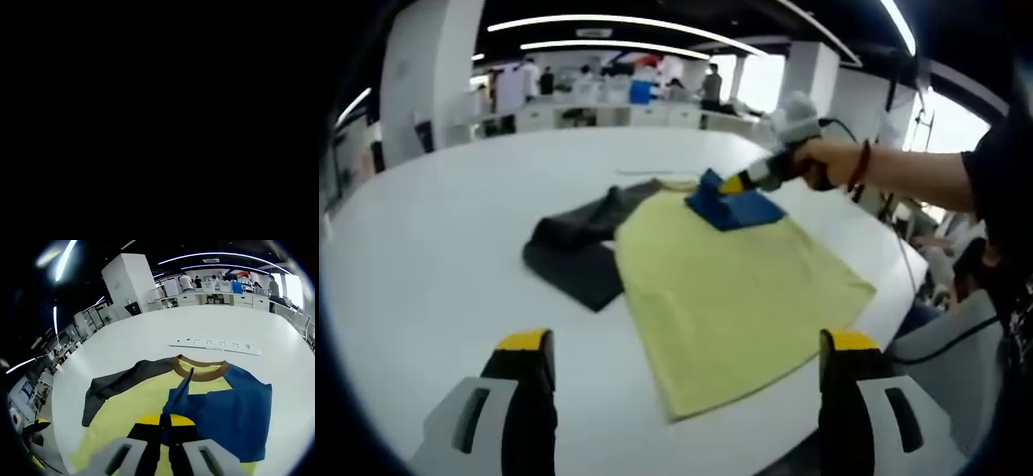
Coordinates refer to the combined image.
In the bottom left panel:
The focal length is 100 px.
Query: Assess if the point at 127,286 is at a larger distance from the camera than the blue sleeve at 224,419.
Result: Yes
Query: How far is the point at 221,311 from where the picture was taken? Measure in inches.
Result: It's roughly 19.6 inches from the lens.
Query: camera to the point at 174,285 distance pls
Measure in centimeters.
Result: About 166.6 centimeters from the camera.
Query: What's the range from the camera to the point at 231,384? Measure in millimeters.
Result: I'd estimate 173 millimeters.
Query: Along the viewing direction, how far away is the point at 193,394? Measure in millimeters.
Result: It's about 188 millimeters away.
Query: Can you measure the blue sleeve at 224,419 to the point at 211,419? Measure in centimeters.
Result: Roughly 2.2 centimeters.
